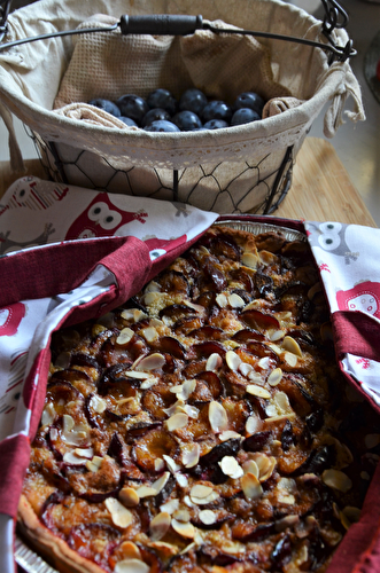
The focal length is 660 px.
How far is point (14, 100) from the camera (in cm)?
54.3
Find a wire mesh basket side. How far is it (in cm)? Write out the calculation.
Pixel: (178, 185)
Opposite edges: (43, 164), (288, 189)
Span in the image = √((288 - 43)² + (189 - 164)²) = 246 px
True span ≈ 21.9 cm
Depth = focal length × true span / span in the image = 660 × 21.9 / 246 = 58.8 cm
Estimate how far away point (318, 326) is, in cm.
51.3
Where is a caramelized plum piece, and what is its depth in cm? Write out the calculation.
Pixel: (153, 448)
Opposite edges: (136, 462), (170, 436)
Span in the image = √((170 - 136)² + (462 - 436)²) = 43 px
True span ≈ 3.0 cm
Depth = focal length × true span / span in the image = 660 × 3.0 / 43 = 46.0 cm
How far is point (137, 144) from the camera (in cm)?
52.3
